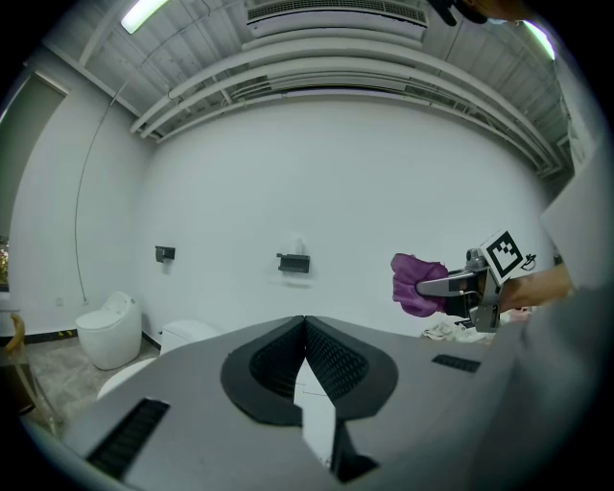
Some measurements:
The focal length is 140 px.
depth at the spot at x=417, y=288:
8.0 in
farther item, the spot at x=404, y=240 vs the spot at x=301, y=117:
the spot at x=301, y=117
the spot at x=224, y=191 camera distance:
36.6 in
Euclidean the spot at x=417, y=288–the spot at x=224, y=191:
45.5 in
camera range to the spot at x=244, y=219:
34.8 in
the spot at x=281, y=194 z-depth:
34.0 in
